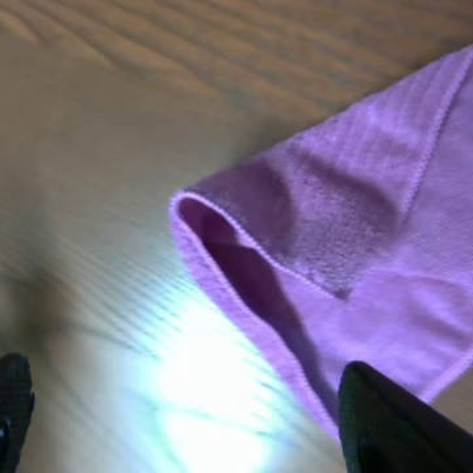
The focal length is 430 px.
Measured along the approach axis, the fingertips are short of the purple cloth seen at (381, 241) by 13 centimetres.
